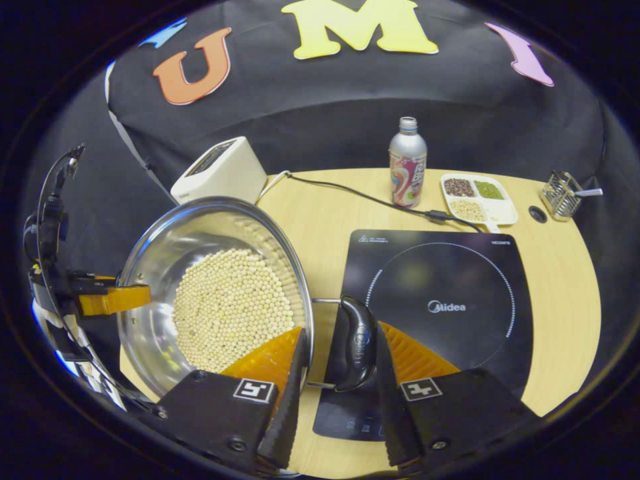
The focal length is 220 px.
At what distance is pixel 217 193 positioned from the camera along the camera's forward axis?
1.270 feet

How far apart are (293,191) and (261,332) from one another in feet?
1.399

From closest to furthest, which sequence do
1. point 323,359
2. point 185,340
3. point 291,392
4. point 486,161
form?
point 291,392
point 185,340
point 323,359
point 486,161

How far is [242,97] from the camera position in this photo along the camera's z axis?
462mm

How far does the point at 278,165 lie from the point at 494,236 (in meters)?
0.634

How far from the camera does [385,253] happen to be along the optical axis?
307 millimetres

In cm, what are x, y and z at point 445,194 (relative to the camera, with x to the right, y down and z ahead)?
(26.2, -11.1, 39.2)

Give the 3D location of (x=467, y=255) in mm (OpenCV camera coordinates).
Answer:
(211, 23, 260)

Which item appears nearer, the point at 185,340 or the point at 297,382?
the point at 297,382

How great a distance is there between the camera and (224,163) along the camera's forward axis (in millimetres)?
400

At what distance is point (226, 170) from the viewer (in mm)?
408

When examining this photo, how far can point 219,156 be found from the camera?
0.427 metres

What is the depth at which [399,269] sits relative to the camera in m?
0.283

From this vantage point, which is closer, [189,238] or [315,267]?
[189,238]

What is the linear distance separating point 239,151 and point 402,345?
0.523 metres

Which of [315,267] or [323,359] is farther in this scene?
[315,267]

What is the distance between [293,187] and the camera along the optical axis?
551 millimetres

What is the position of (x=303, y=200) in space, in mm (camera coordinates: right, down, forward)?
(-41, -106, 506)

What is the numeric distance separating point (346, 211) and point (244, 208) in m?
0.289

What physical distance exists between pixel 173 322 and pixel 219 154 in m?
0.421

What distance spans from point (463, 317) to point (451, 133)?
0.529m

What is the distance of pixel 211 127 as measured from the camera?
21.65 inches

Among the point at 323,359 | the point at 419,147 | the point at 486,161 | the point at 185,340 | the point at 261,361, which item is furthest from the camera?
the point at 486,161
